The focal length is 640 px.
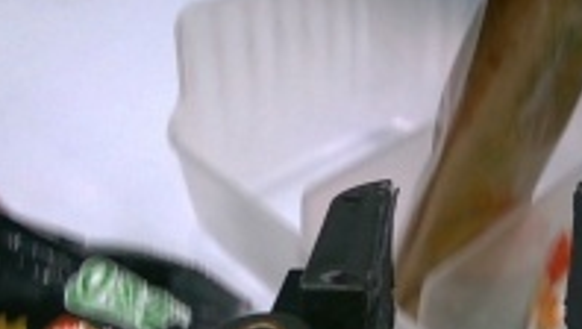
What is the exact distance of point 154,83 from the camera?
0.389 metres

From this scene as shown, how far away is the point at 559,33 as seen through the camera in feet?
0.431

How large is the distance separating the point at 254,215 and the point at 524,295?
0.321ft

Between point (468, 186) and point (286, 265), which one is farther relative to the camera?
point (286, 265)

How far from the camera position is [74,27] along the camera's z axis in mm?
449

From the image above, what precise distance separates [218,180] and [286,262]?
0.124ft

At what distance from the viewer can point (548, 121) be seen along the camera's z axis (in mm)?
157

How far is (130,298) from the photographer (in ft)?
0.712

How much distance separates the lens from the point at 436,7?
0.977 ft

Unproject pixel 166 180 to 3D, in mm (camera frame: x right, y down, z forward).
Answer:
(-56, 8, 314)

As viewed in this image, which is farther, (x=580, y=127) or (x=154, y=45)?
(x=154, y=45)

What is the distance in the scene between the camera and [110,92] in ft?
1.252

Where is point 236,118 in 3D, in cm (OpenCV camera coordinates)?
(-2.1, -1.9, 28.2)

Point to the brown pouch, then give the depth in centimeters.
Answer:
[548,22], 12.6 centimeters

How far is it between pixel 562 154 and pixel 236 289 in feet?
0.494

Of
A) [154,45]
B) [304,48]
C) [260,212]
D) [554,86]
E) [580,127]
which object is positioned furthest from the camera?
[154,45]

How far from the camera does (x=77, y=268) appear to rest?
0.229m

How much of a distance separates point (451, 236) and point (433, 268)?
0.012 metres
